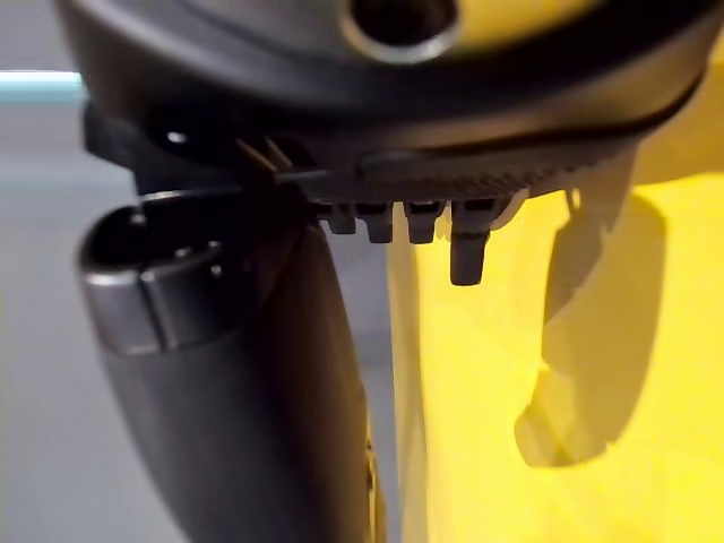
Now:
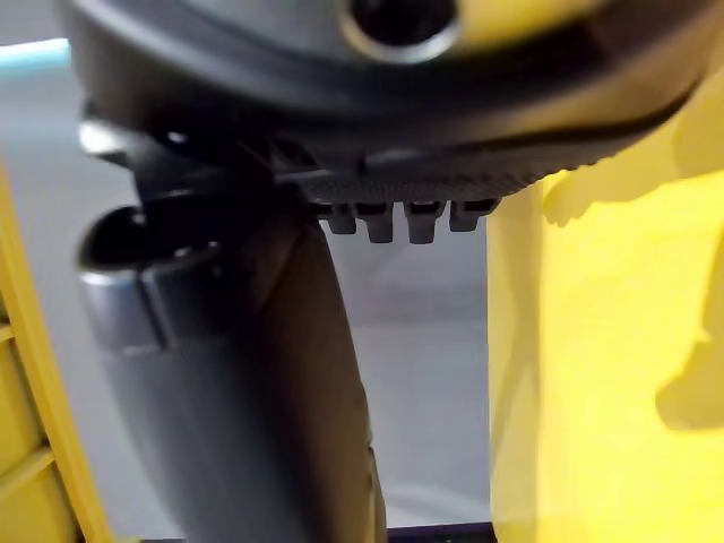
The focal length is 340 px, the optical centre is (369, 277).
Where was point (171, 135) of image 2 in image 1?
on the gripper
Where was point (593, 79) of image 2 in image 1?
on the gripper
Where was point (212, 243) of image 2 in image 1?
on the gripper
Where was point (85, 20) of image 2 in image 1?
on the gripper
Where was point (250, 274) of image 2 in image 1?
on the gripper
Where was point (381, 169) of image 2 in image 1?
on the gripper
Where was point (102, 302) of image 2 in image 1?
on the gripper
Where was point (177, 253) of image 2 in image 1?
on the gripper
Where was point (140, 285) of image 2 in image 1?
on the gripper
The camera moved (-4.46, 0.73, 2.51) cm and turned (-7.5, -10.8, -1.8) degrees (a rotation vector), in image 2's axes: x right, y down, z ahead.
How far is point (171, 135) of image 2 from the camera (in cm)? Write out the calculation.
In image 1: it moves with the camera, so can't triangulate
Estimated depth: about 5.1 cm
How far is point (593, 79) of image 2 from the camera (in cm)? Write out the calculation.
In image 1: it moves with the camera, so can't triangulate
Estimated depth: about 4.6 cm
